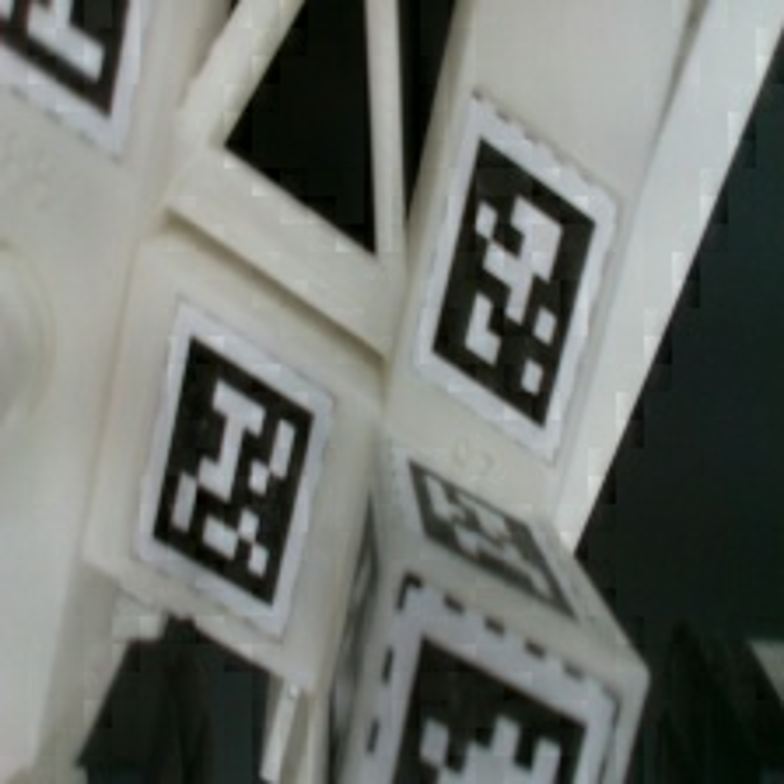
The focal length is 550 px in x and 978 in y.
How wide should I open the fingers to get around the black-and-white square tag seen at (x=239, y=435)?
Close to 2.5 cm.
